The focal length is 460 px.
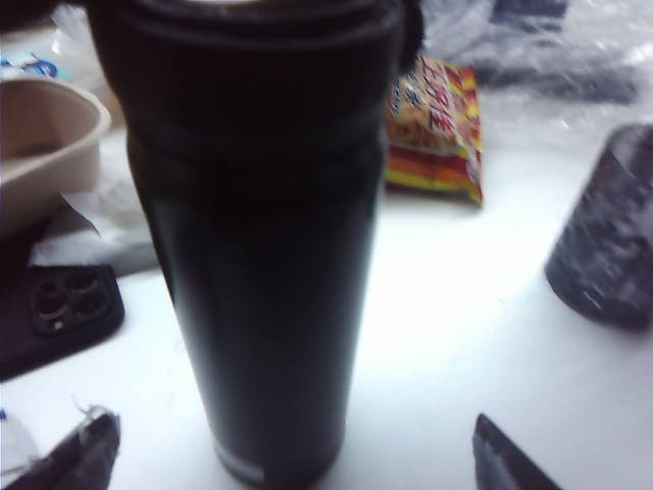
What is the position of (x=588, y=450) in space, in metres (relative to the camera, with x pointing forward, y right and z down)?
(0.232, 0.126, 0.102)

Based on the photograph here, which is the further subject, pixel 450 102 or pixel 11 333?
pixel 450 102

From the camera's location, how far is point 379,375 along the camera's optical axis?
0.832 ft

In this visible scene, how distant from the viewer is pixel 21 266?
276 millimetres

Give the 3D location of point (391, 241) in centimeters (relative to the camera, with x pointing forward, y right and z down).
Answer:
(32.8, 4.0, -0.3)

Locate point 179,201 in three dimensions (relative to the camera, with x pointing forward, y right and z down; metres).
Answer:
(0.097, -0.033, -0.009)

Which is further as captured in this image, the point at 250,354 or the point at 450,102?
the point at 450,102

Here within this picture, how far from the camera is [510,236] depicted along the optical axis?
13.34 inches

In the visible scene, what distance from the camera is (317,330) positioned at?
13.0 centimetres

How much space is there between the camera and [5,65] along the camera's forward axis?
0.390 meters

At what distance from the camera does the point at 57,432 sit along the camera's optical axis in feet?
0.729

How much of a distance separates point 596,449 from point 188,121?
0.819ft

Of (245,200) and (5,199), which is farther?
(5,199)

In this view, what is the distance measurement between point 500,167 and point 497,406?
222 millimetres

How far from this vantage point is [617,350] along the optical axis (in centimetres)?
27.5

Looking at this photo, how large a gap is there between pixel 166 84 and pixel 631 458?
268mm

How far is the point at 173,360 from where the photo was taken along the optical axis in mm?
252

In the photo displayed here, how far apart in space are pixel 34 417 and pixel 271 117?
0.735 ft

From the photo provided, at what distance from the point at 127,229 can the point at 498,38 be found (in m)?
0.378

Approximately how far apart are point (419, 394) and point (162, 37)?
218 mm

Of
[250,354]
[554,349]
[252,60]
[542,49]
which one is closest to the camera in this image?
[252,60]

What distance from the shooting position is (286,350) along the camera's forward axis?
0.426ft

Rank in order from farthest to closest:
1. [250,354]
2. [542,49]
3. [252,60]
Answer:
1. [542,49]
2. [250,354]
3. [252,60]
